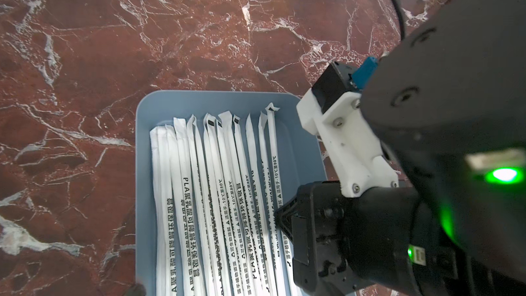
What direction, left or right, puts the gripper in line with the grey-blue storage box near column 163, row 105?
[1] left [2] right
1
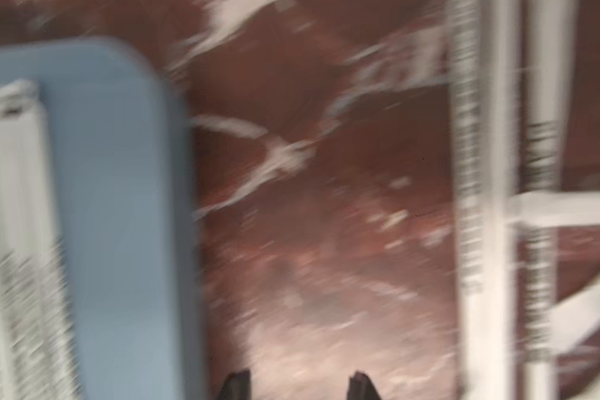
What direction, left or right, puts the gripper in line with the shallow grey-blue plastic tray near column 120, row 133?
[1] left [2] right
1
